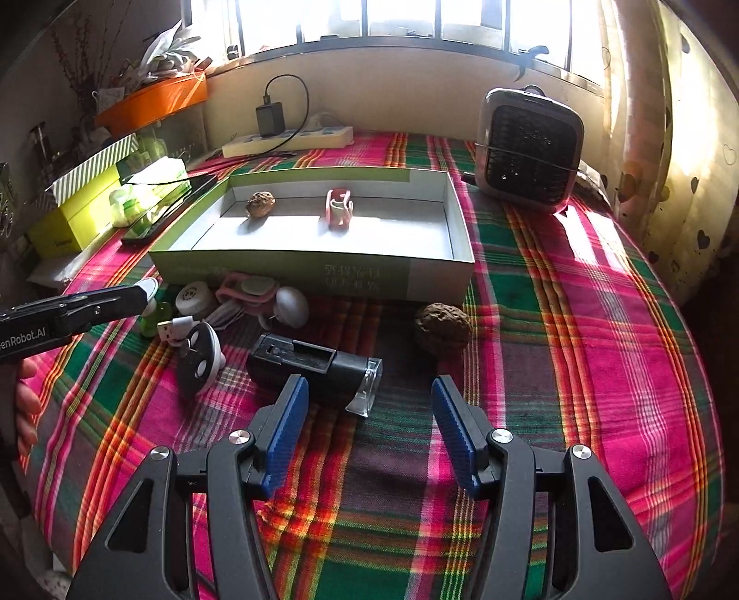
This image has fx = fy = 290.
(1) How far is the small black fan at x=529, y=147 from where the picture was taken? (in cm) No need to be exact.
Solution: That's 22 centimetres.
(2) Camera distance of the black disc at x=197, y=360? (in cm) No need to be exact.
Solution: 13 centimetres, roughly.
(3) What is the depth value of the point at x=182, y=472? (in cm) No need to be exact.
Solution: Its depth is about 6 centimetres.
